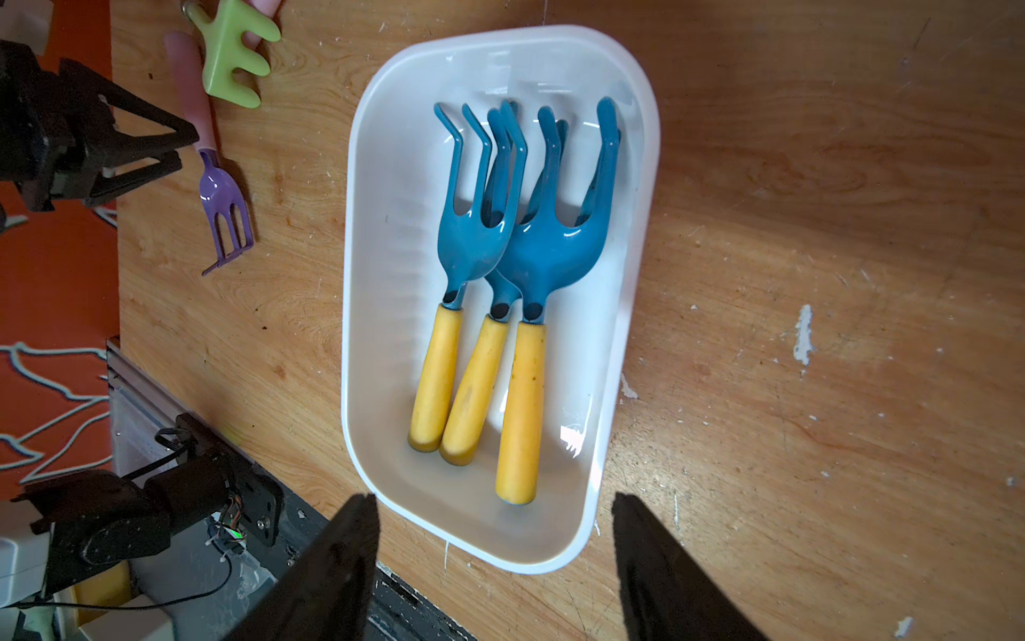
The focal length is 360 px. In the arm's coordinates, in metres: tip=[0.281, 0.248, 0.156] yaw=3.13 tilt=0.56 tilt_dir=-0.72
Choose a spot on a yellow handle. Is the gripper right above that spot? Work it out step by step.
Yellow handle: pixel (525, 404)
Where the gripper would land: (602, 377)
Error right in the image ≈ -0.039 m
Error up in the image ≈ -0.011 m
Image right, in the arm's axes = (cos(yaw), sin(yaw)) = (cos(3.13), sin(3.13)) = (-1.000, 0.012)
Image up, in the arm's axes = (-sin(yaw), cos(yaw)) = (-0.012, -1.000)
Move = error right × image right + error up × image up = -0.039 × (-1.000, 0.012) + (-0.011) × (-0.012, -1.000) = (0.039, 0.011) m
Target = tip + move = (0.281, 0.248) + (0.039, 0.011) = (0.320, 0.259) m
Distance to move = √(0.039² + 0.011²) = 0.041 m
Lined up (within 0.02 m)? 0.041 ≥ 0.02, so no
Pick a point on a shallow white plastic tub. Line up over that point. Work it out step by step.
Shallow white plastic tub: pixel (557, 68)
Where the gripper would land: (602, 377)
Error right in the image ≈ -0.018 m
Error up in the image ≈ 0.148 m
Image right, in the arm's axes = (cos(yaw), sin(yaw)) = (cos(3.13), sin(3.13)) = (-1.000, 0.012)
Image up, in the arm's axes = (-sin(yaw), cos(yaw)) = (-0.012, -1.000)
Move = error right × image right + error up × image up = -0.018 × (-1.000, 0.012) + 0.148 × (-0.012, -1.000) = (0.016, -0.148) m
Target = tip + move = (0.281, 0.248) + (0.016, -0.148) = (0.297, 0.100) m
Distance to move = √(0.016² + (-0.148)²) = 0.149 m
Already lined up (within 0.02 m)? 0.149 ≥ 0.02, so no
